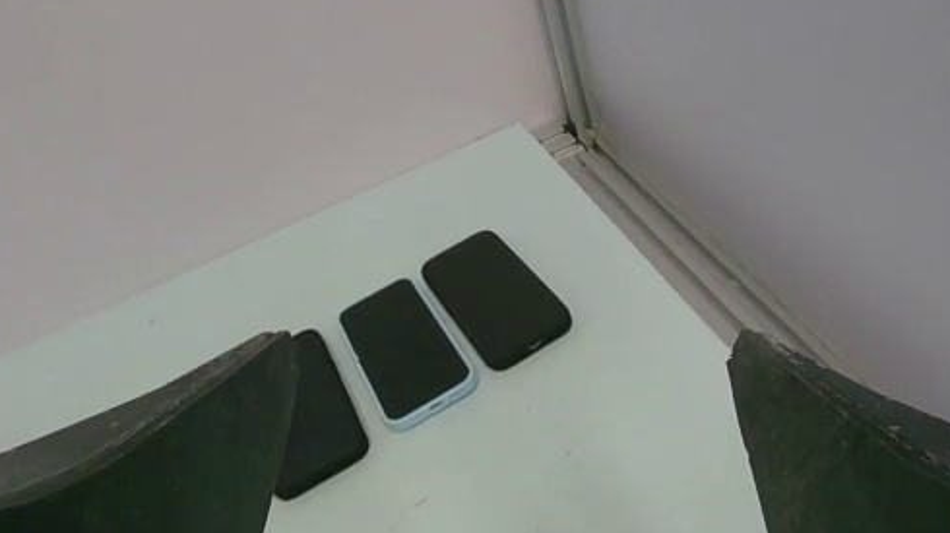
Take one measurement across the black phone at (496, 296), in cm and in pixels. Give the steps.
Actual size ≈ 7.6 cm
Endpoints: (457, 325), (532, 271)
Apparent size = √((532 − 457)² + (325 − 271)²) = 92 px
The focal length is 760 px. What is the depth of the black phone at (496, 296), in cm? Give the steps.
Distance = focal length × actual size ÷ apparent size = 760 × 7.6 ÷ 92 = 62.8 cm
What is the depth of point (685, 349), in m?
0.538
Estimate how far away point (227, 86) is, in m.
0.690
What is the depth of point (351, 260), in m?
0.716
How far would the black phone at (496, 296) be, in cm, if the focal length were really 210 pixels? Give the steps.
Distance = focal length × actual size ÷ apparent size = 210 × 7.6 ÷ 92 = 17.3 cm
